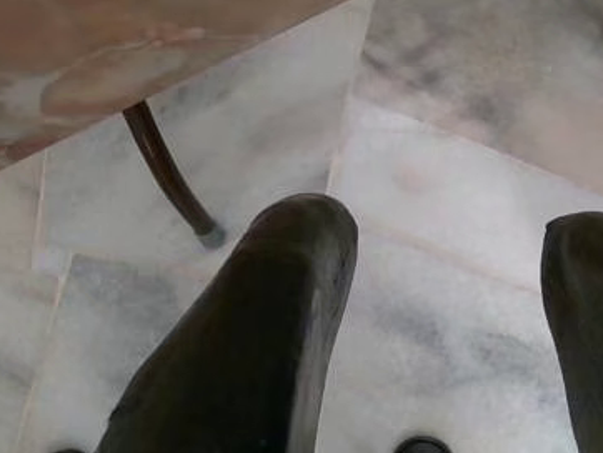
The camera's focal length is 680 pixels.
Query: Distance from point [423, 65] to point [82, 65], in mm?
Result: 382 millimeters
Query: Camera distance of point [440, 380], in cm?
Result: 64.5 centimeters
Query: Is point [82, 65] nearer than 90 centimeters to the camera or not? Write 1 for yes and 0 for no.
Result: 1
